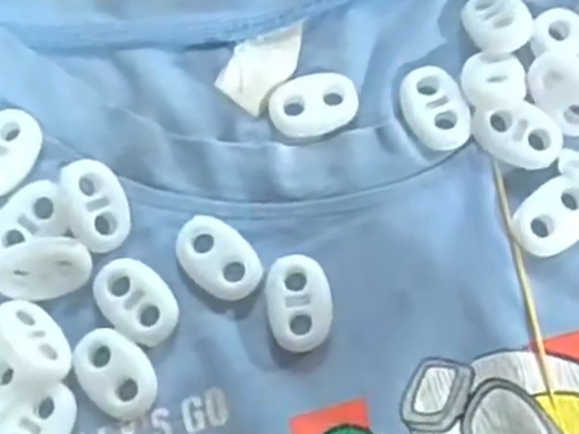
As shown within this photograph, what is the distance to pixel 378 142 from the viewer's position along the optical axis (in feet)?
0.678

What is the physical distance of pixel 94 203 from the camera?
0.664ft

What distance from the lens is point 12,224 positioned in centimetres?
20.4

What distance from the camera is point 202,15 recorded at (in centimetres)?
22.5

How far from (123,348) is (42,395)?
0.021m

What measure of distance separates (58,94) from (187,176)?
41 millimetres

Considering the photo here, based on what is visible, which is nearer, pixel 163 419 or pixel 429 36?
pixel 163 419

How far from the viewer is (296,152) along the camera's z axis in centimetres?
20.8

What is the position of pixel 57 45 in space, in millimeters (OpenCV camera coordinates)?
(-61, -45, 223)

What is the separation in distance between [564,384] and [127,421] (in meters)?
0.101

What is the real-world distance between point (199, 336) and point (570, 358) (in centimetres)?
8.7

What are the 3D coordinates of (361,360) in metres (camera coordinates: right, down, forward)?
(0.017, 0.034, 0.198)

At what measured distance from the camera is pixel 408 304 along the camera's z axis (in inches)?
7.91

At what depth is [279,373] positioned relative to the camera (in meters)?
0.198

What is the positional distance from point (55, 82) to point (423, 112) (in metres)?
0.094

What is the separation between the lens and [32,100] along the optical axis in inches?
8.52

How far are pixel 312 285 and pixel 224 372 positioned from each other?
29 mm

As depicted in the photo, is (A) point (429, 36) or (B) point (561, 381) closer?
(B) point (561, 381)

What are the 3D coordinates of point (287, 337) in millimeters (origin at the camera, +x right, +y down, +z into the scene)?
(0, 28, 195)

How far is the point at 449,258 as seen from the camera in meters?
0.203
